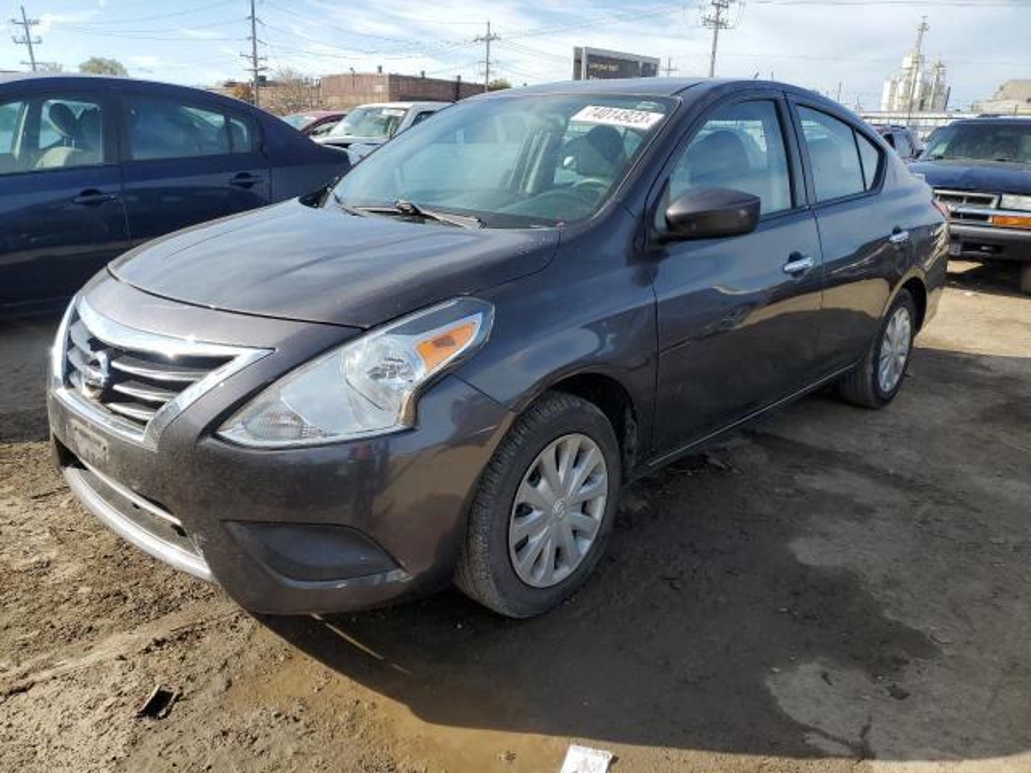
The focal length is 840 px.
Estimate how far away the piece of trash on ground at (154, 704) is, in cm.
228.9
